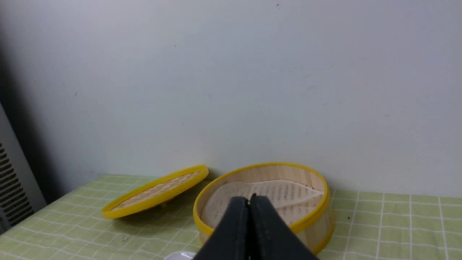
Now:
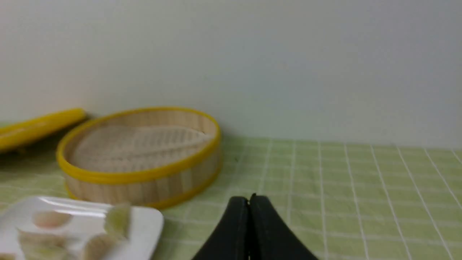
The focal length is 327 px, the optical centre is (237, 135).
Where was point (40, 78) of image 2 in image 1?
[175, 143]
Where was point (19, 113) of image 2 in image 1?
[159, 170]
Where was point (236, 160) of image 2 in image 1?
[348, 218]
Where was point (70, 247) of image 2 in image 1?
out of view
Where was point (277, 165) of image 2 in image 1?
[392, 226]
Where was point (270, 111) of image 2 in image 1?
[382, 167]
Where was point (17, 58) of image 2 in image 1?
[158, 128]
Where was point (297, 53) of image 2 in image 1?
[406, 111]
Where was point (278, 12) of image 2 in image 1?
[383, 75]
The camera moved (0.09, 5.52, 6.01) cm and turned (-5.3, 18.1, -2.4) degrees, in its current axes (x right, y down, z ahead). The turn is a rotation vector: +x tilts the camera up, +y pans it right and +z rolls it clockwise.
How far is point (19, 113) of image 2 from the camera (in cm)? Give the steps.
Same point in image 1: (159, 170)
Lens distortion: small
Corrected for the turn = (159, 170) rotated by (5.3, -18.1, 2.4) degrees = (36, 136)
Shift in y = 136 − 113 = 23 px
Pixels from centre = 136 − 135 = 1 px
Depth = (focal length × move down − pixels from centre × move ahead) / shift = (327 × 5.52 − 1 × 6.01) / 23 = (1805.04 − 6.01) / 23 = 1799.03 / 23 = 78.2 cm
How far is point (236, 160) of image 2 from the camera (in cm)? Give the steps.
Same point in image 1: (348, 218)
Lens distortion: small
Corrected for the turn = (348, 218) rotated by (5.3, -18.1, 2.4) degrees = (237, 185)
Shift in y = 185 − 160 = 25 px
Pixels from centre = 185 − 135 = 50 px
Depth = (focal length × move down − pixels from centre × move ahead) / shift = (327 × 5.52 − 50 × 6.01) / 25 = (1805.04 − 300.5) / 25 = 1504.54 / 25 = 60.2 cm
